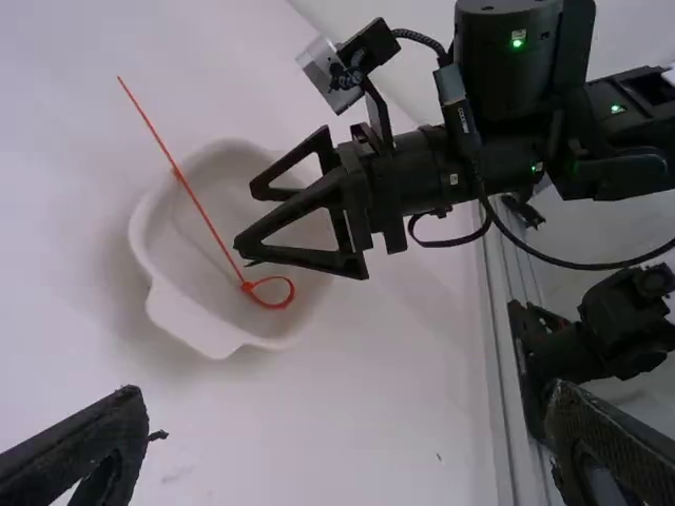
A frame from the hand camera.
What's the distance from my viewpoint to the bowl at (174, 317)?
Roughly 9 in
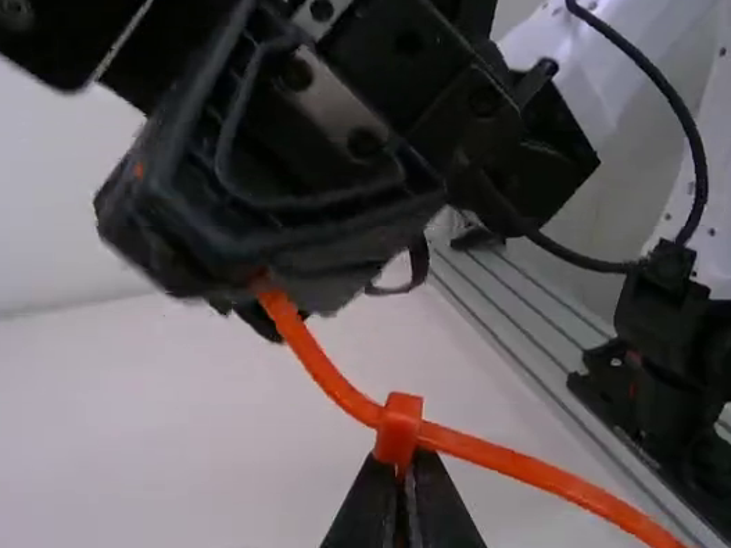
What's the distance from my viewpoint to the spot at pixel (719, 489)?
Roughly 15 in
